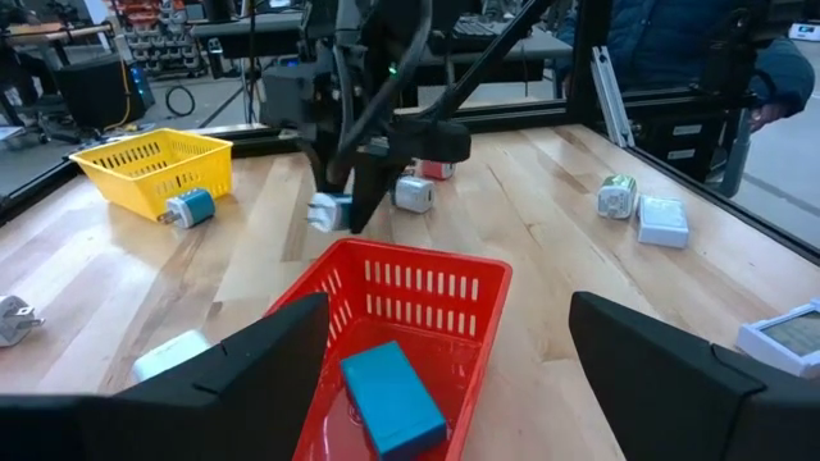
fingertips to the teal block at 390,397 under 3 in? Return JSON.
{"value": false}
